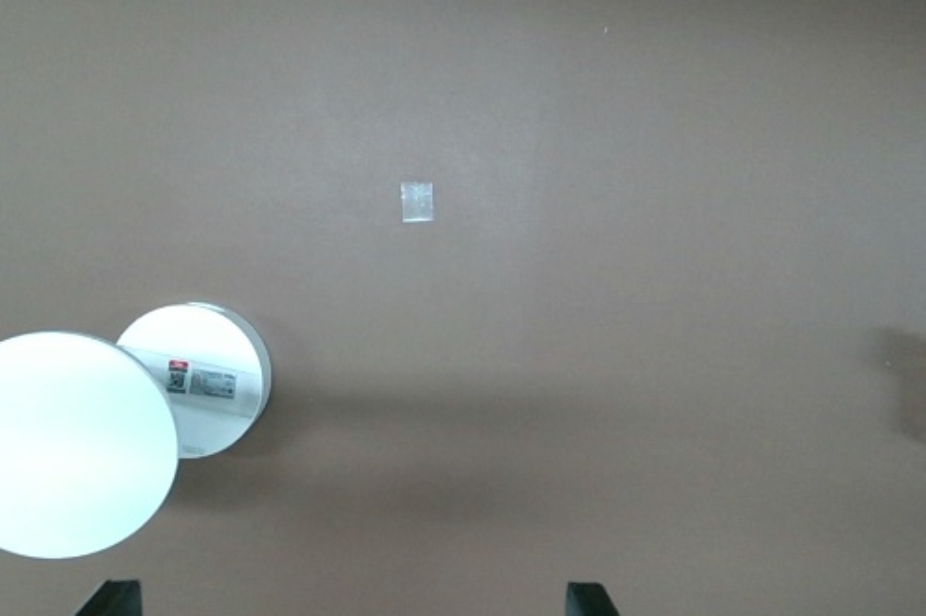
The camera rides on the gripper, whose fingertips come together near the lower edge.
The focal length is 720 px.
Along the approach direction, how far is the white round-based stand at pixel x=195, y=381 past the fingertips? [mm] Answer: 382
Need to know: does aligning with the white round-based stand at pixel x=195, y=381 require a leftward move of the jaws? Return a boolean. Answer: True
